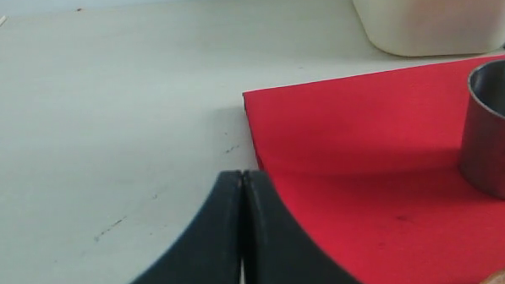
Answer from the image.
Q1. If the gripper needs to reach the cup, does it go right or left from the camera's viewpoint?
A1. right

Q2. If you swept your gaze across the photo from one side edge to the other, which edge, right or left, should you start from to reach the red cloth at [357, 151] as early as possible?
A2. right

